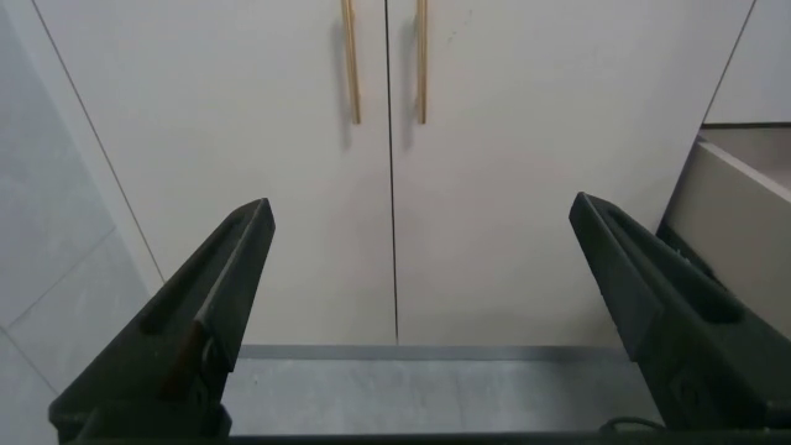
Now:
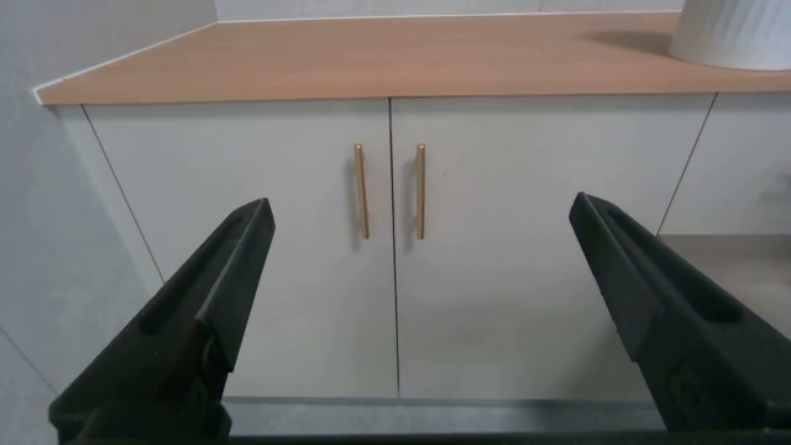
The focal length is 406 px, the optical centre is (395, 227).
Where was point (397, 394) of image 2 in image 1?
[395, 342]
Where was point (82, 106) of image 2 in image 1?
out of view
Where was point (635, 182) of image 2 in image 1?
[676, 51]
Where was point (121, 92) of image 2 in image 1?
out of view
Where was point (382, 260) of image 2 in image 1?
[377, 160]
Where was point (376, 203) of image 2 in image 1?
[369, 81]
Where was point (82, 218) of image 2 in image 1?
[18, 94]
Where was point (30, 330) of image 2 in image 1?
out of view
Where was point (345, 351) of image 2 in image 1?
[335, 285]
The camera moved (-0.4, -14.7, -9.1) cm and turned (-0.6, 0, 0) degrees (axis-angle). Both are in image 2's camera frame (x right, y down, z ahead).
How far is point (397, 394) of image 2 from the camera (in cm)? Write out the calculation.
Match in image 1: (395, 342)
Lens distortion: small
Corrected for the turn = (395, 342) rotated by (0.6, 0, 0) degrees = (395, 337)
Shift in y = 337 - 394 = -57 px
Pixels from centre = 337 - 227 = 110 px
Depth = (focal length × move down - pixels from centre × move ahead) / shift = (406 × (-14.7) - 110 × (-9.1)) / (-57) = (-5968.2 - (-1001)) / (-57) = -4967.2 / (-57) = 87.1 cm
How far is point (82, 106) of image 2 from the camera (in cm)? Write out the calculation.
Match in image 1: out of view, so can't triangulate
Estimated depth ≈ 50.7 cm
